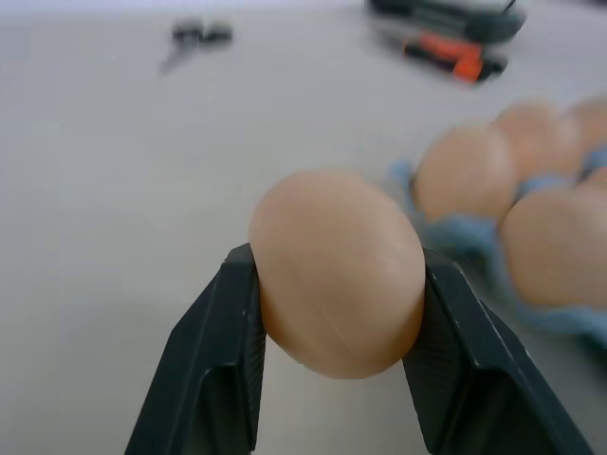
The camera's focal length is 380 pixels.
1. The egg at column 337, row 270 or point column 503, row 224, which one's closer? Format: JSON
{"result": "egg at column 337, row 270"}
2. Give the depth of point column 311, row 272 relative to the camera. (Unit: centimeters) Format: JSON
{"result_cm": 6.9}
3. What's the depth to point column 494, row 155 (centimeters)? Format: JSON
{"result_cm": 15.5}
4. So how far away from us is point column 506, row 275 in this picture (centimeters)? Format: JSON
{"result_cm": 13.0}
